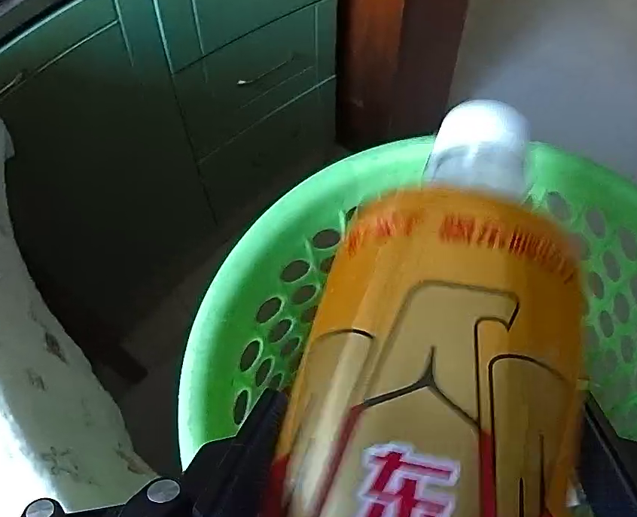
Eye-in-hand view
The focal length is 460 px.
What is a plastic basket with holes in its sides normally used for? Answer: It is normally used for holding or carrying things such as laundry or household items.
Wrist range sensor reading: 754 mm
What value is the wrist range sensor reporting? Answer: The wrist range sensor is reporting 754 mm.
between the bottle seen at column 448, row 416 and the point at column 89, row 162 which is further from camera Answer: point at column 89, row 162
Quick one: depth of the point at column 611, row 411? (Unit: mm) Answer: 257
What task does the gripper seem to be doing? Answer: Moving a bottle into or out of a basket.
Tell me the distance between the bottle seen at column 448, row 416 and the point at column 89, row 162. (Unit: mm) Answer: 754
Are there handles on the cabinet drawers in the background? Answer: Yes, there are metal handles on the cabinet drawers.
